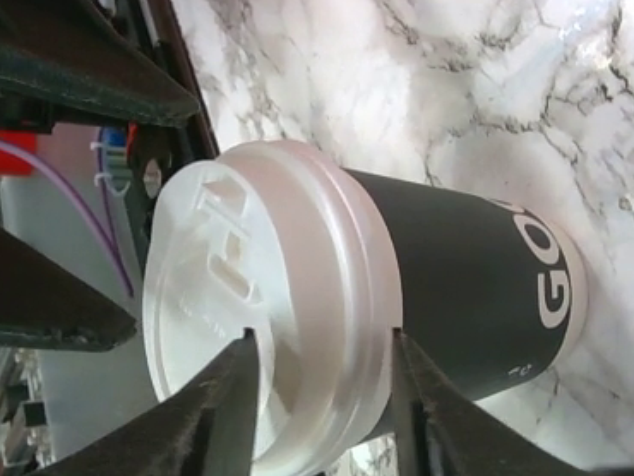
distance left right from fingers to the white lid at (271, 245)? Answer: Around 11 mm left.
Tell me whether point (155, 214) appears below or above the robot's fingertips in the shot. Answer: Point (155, 214) appears above the robot's fingertips in the shot.
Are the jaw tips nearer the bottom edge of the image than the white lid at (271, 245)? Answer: Yes.
